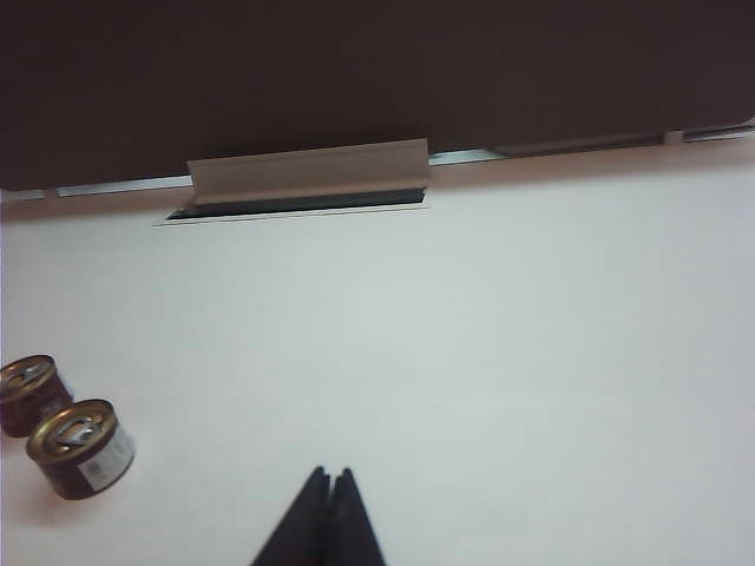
Could you work out how far sideways the hand has to go to line up with the can located at [79, 447]? Give it in millimetres. No need to be exact.
=> 183 mm to the left.
How far must the end effector move forward until its tips are level with the can located at [79, 447]? Give it in millimetres. No need to be exact.
=> Around 164 mm.
